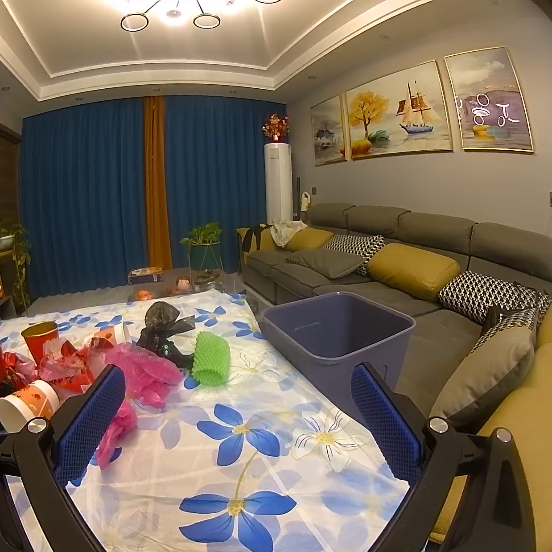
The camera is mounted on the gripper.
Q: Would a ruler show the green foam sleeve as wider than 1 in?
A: Yep
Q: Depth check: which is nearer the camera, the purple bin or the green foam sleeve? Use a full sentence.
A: Comparing the purple bin and the green foam sleeve, the smaller distance from the camera belongs to the green foam sleeve.
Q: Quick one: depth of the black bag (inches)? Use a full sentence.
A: By my estimate, the black bag is 17.8 in from the camera.
